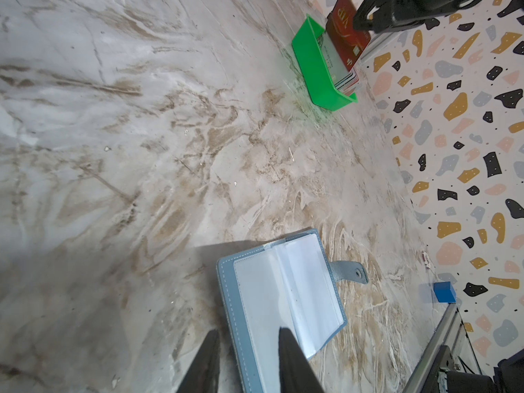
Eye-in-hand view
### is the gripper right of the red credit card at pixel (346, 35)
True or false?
false

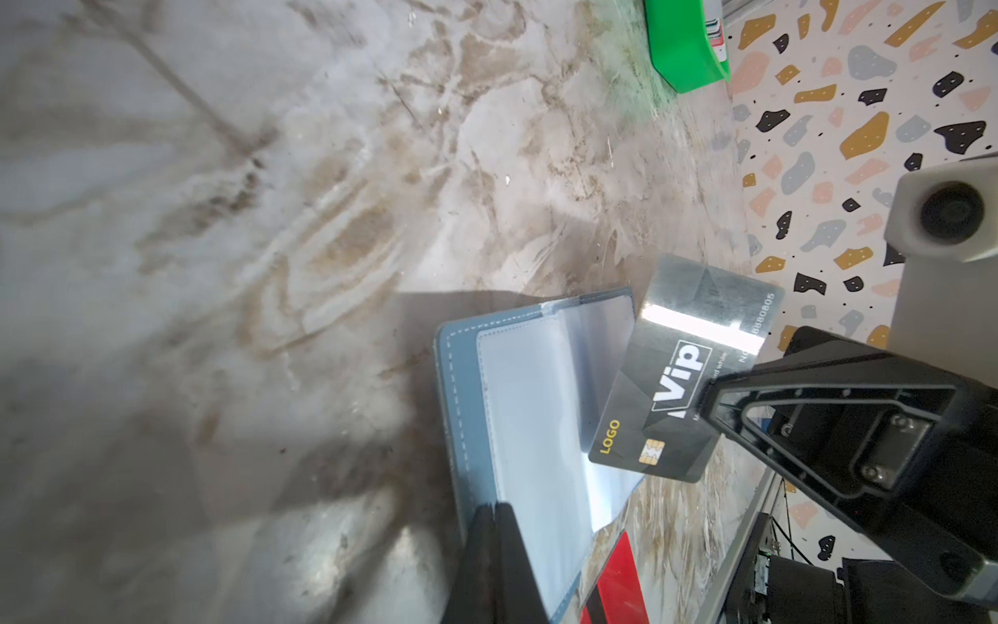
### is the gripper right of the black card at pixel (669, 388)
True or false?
false

